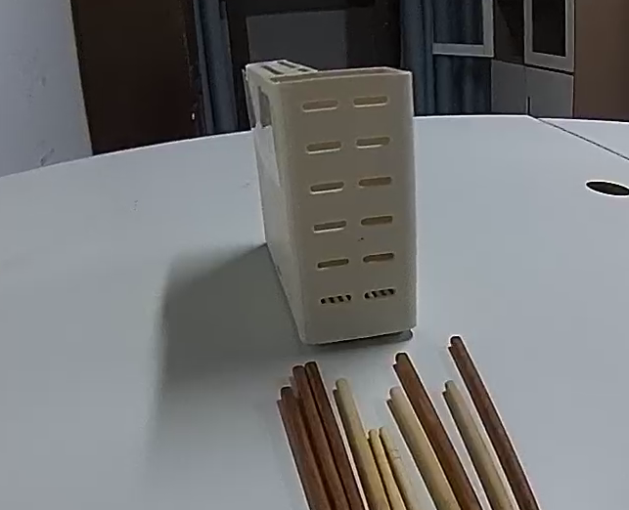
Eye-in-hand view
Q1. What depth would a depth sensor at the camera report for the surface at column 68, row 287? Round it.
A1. About 48 cm

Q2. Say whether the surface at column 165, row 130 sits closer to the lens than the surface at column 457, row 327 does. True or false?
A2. False

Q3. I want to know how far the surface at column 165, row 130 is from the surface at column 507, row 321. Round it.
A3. About 228 cm

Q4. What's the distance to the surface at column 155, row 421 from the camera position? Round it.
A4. About 30 cm

